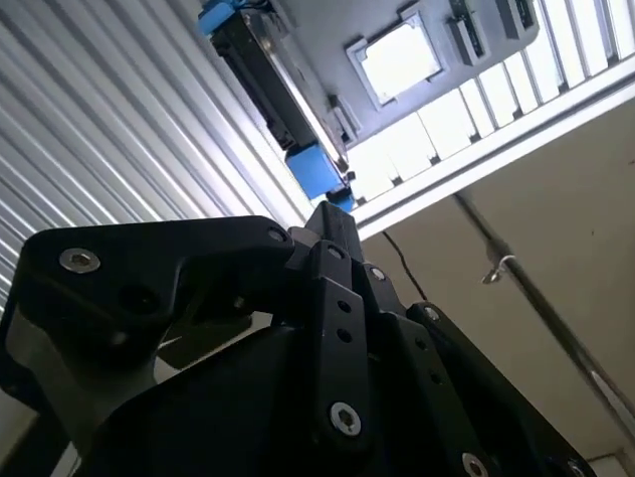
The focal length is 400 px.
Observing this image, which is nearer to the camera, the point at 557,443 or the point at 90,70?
the point at 557,443

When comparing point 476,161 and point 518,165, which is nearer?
point 476,161

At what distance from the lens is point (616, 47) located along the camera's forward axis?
32.1cm

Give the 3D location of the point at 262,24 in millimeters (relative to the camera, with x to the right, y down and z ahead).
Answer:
(-27, -104, 193)

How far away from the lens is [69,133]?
355 mm

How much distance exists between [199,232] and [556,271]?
1520mm

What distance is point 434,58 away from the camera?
0.309 meters

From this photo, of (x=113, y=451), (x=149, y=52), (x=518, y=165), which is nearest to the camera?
(x=113, y=451)

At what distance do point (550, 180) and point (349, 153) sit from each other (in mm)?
1049

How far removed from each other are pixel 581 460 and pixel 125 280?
0.319ft

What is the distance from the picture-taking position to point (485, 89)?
0.337 m

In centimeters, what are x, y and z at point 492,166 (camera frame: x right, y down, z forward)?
(16.4, -6.7, 37.1)

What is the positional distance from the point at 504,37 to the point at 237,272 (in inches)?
12.33

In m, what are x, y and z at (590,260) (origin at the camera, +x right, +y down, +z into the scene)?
(0.917, 0.073, 1.322)

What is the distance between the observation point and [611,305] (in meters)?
1.414

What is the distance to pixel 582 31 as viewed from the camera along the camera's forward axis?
0.315 metres

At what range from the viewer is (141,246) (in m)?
0.082

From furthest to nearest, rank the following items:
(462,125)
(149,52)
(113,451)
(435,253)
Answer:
(435,253) → (462,125) → (149,52) → (113,451)

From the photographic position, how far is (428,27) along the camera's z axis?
30.1cm

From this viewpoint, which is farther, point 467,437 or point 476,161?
point 476,161

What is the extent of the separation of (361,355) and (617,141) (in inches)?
53.67

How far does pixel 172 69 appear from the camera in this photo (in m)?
0.328

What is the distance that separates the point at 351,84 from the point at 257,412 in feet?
1.008
